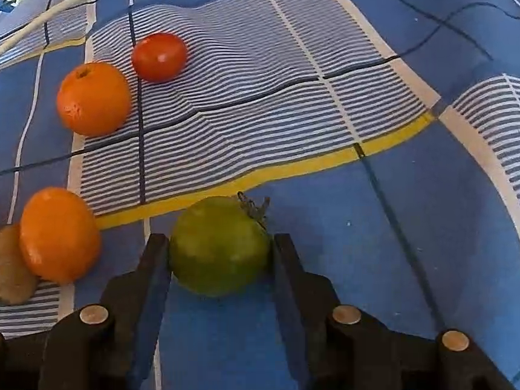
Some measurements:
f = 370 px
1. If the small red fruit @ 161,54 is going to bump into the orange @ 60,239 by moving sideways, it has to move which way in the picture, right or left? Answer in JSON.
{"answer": "left"}
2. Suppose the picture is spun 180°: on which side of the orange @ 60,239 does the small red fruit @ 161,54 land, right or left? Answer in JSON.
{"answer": "left"}
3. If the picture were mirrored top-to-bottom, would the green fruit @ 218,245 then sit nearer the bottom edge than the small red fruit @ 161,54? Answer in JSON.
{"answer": "no"}
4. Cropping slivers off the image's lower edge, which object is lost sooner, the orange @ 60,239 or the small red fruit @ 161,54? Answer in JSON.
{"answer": "the orange"}
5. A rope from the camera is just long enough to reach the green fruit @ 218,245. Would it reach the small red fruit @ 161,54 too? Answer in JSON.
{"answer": "no"}
